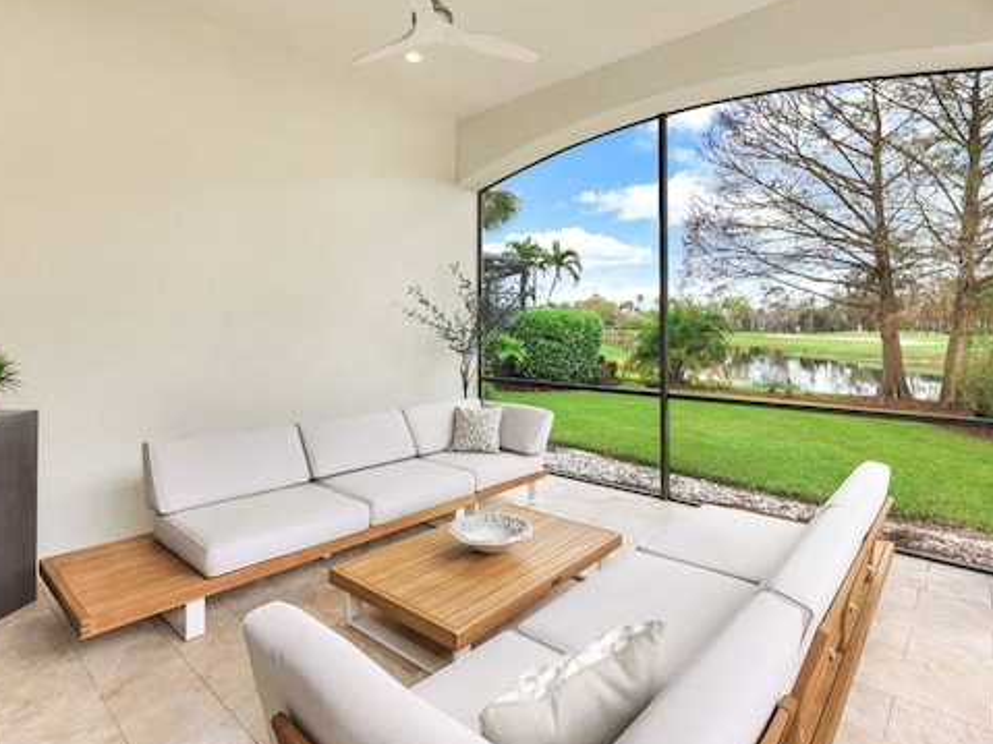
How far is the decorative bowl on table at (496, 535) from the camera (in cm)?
252.9
